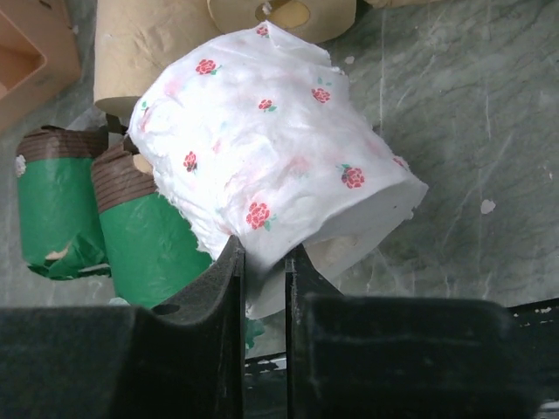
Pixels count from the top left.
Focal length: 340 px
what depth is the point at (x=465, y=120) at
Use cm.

25.4 centimeters

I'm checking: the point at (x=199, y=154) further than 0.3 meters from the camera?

No

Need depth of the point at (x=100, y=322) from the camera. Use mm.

33 millimeters

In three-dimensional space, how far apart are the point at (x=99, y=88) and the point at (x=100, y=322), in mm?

278 millimeters

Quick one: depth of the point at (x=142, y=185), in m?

0.248 meters

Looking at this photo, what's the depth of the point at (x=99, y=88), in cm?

25.9 centimeters

